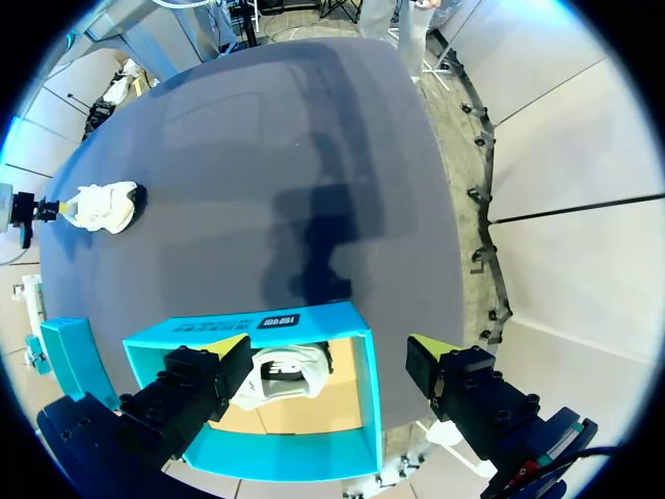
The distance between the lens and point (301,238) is 36.2 cm.
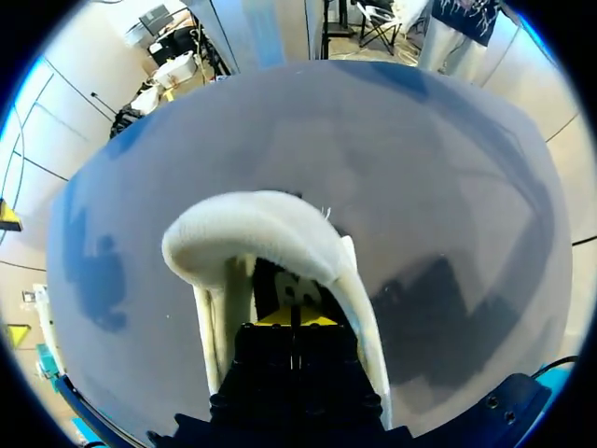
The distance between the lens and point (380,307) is 14.2 cm.
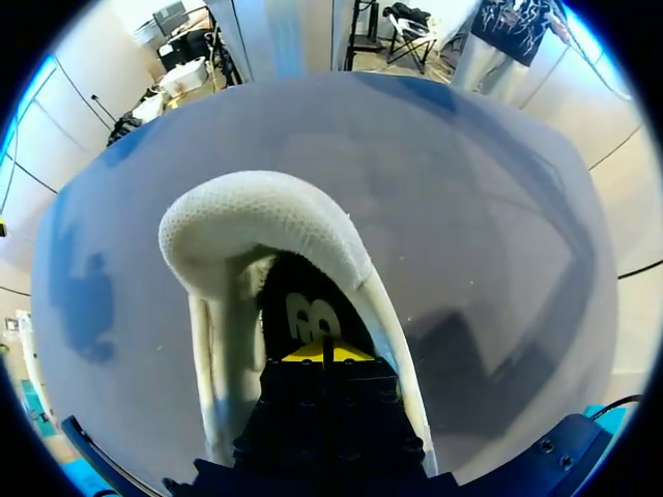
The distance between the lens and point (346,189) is 17.0 cm.
